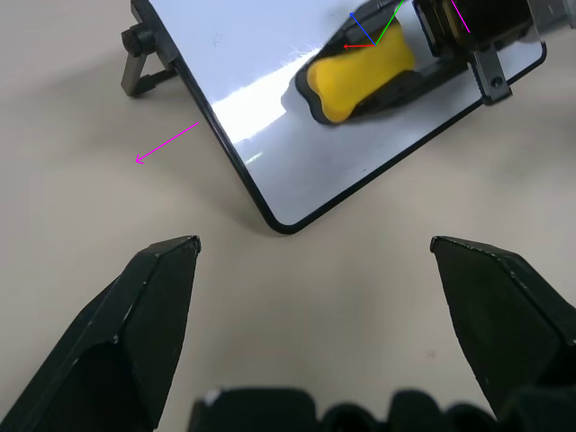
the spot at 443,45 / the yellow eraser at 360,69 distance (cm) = 5
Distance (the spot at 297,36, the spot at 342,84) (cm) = 4
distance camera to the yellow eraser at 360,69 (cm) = 19
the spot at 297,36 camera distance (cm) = 20
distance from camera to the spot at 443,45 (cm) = 19
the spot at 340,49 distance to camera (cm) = 18
